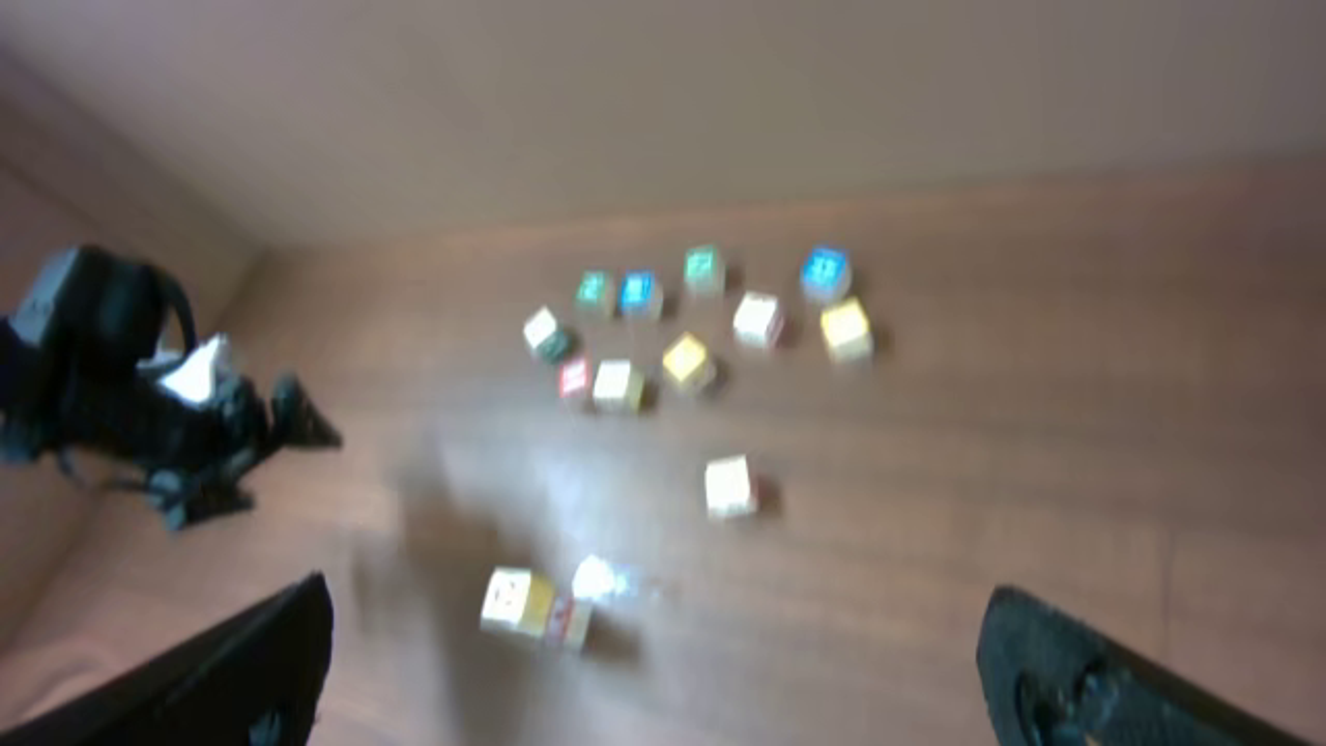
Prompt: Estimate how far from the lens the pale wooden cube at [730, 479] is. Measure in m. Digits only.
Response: 0.491

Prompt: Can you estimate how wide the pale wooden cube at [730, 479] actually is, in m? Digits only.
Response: 0.038

